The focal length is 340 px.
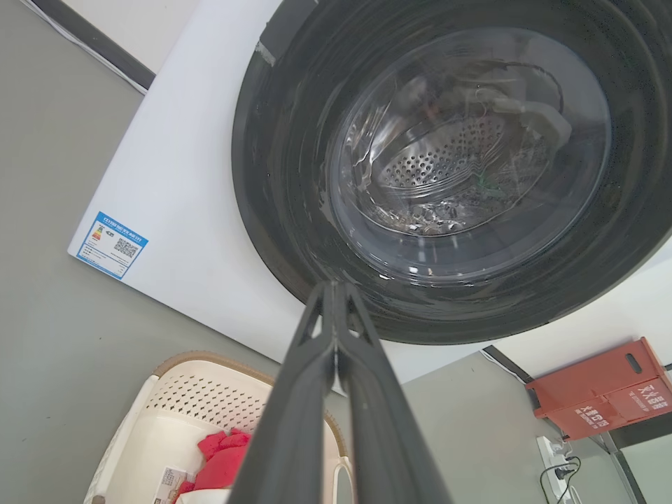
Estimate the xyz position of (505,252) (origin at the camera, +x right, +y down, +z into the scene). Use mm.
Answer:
(223, 1, 444)

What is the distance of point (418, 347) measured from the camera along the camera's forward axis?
0.589 meters

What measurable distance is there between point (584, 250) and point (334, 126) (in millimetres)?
329

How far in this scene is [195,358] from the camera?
15.73 inches

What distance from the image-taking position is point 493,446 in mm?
982

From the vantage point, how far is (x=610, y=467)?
1479 millimetres

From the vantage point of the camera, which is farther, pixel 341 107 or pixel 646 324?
pixel 646 324

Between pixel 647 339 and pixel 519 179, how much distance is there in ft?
3.966

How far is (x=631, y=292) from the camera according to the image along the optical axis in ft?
3.267

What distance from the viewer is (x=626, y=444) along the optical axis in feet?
5.364

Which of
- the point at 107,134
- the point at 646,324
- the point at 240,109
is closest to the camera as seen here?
the point at 240,109

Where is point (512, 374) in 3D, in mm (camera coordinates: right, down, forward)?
(676, 473, 1291)

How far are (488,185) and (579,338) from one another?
1036 mm

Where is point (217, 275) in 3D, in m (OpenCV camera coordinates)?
(-0.169, 0.034, 0.481)

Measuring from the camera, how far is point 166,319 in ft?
1.784

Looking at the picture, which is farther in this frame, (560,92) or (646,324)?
(646,324)

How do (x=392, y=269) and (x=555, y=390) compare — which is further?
(x=555, y=390)

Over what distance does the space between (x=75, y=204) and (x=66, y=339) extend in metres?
0.231

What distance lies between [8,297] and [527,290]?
669 millimetres

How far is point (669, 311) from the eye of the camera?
1.062 meters

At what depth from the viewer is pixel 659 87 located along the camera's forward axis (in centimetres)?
27.6

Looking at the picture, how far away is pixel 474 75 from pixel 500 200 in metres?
0.166

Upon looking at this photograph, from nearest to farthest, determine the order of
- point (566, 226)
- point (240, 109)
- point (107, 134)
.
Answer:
point (240, 109) → point (566, 226) → point (107, 134)
